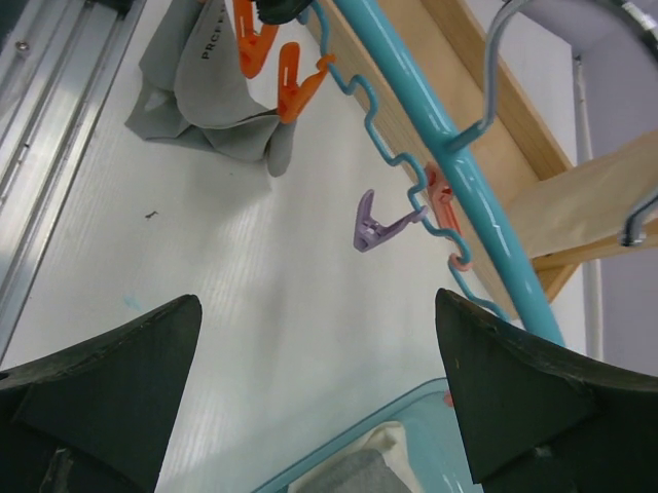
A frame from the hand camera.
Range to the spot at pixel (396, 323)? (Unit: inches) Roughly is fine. approx. 19 in
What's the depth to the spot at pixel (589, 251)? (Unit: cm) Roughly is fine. approx. 52 cm
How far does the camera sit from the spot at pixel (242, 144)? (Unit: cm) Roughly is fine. approx. 43 cm
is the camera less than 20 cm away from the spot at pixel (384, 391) nope
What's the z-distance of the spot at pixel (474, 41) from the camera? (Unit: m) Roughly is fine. approx. 0.61 m
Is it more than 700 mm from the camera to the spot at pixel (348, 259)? nope
